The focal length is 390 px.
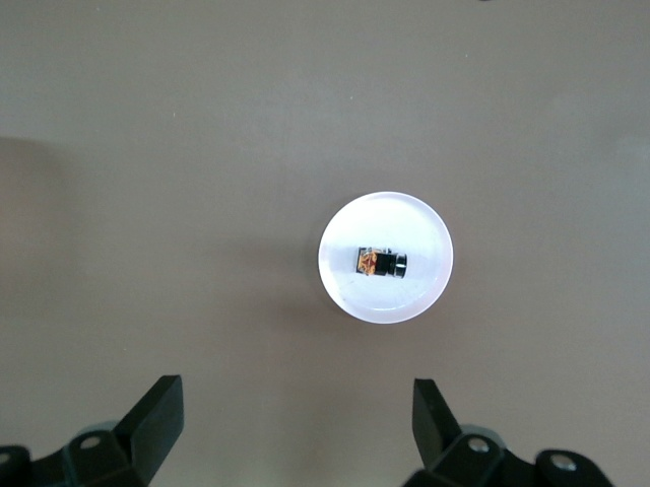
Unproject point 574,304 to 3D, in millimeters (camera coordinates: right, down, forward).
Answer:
(359, 87, 568)

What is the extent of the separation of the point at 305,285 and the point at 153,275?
8.61 inches

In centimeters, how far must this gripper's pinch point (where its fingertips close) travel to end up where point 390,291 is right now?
41.0

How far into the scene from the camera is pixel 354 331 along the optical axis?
0.577m

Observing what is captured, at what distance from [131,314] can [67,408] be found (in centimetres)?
18.9

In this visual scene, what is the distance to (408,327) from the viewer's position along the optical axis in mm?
575

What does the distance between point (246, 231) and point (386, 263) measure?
200 millimetres

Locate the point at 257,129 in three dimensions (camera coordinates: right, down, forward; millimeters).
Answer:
(-95, -157, 532)

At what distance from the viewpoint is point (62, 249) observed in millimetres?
560

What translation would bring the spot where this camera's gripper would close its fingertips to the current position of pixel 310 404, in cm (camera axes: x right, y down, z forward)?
(-1.5, 18.2, 43.2)

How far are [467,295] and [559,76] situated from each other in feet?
1.049

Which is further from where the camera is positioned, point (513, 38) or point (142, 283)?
point (142, 283)

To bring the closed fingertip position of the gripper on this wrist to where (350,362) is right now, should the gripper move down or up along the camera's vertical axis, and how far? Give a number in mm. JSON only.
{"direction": "down", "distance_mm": 115}

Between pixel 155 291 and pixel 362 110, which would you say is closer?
pixel 362 110

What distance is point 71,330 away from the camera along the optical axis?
57.9 cm

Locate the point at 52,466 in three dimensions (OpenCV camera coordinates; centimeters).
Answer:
(-7.3, 5.8, 10.3)

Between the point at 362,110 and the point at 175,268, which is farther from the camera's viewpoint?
the point at 175,268

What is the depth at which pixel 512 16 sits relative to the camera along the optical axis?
19.93 inches

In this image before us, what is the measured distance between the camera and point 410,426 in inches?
23.63

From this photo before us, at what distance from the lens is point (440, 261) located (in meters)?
0.550

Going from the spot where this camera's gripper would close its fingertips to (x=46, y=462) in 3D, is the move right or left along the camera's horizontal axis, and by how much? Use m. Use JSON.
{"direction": "left", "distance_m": 0.066}

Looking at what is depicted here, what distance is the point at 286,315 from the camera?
57.3 centimetres

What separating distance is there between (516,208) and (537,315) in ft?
0.529

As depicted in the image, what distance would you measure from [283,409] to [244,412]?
0.061 meters

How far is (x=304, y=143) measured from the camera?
1.753ft
